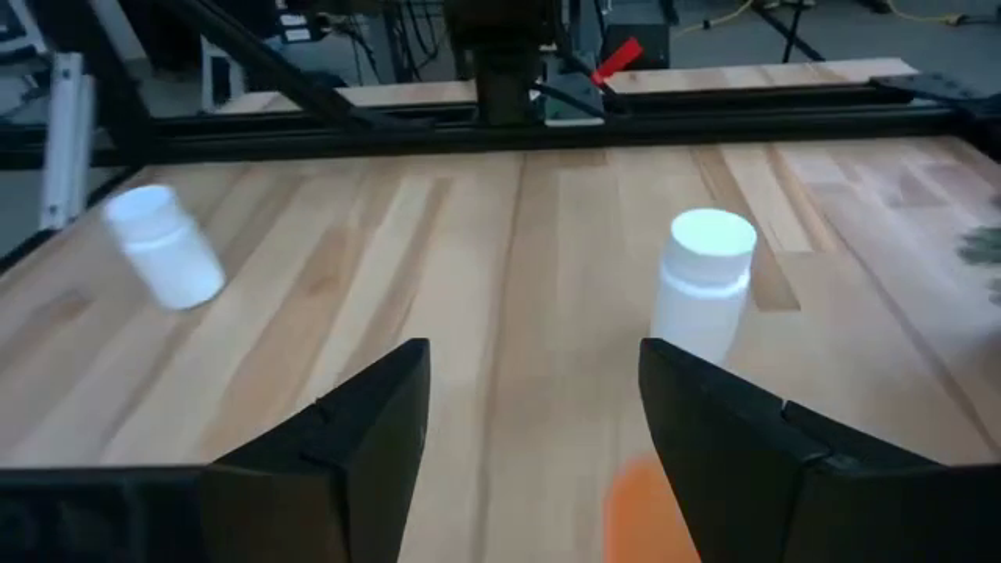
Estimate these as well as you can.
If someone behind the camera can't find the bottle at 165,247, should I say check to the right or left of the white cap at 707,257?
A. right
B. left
B

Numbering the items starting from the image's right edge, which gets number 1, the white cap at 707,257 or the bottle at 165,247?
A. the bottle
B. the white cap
B

